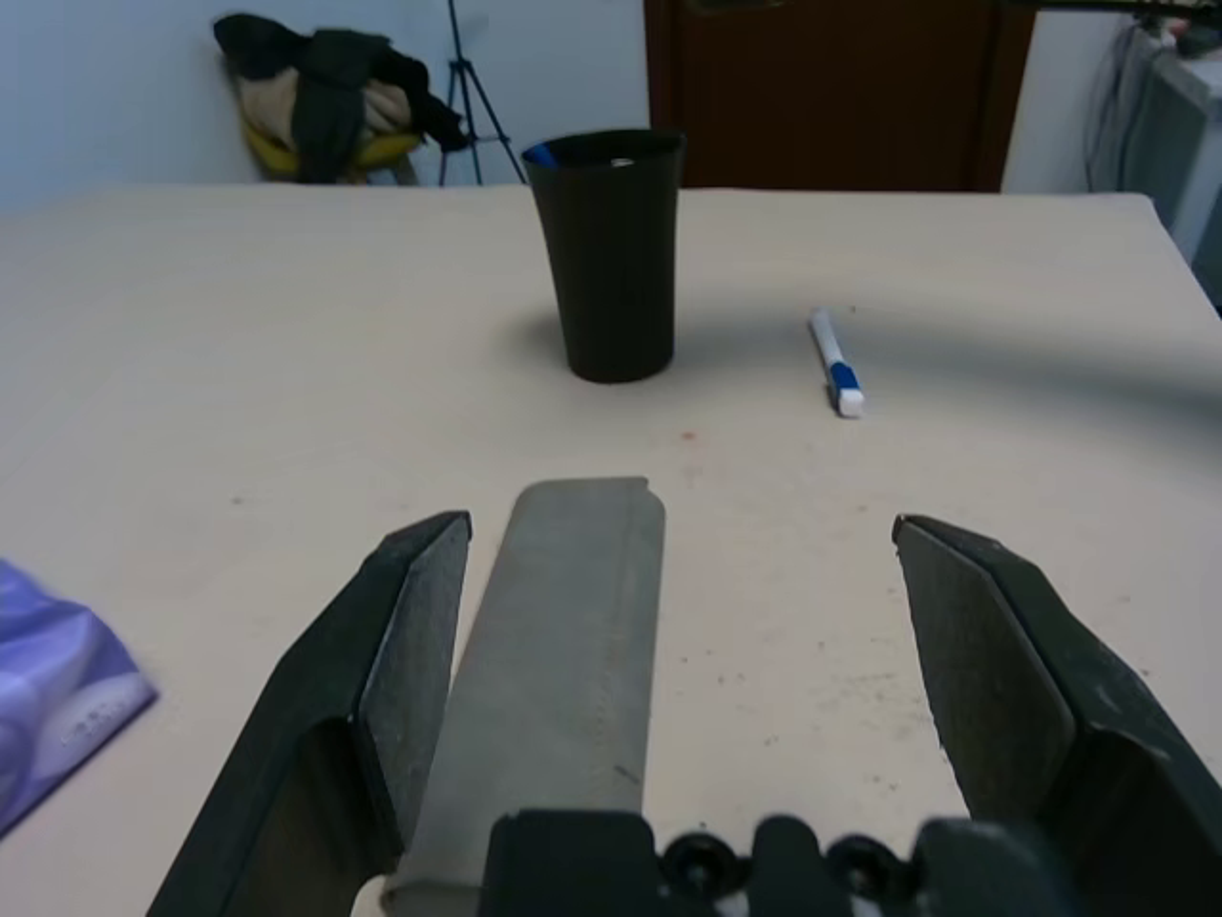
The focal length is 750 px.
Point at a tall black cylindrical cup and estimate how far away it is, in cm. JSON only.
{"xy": [604, 186], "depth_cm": 33.0}
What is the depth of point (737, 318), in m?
0.455
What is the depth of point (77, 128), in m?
1.296
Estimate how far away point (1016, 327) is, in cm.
41.1
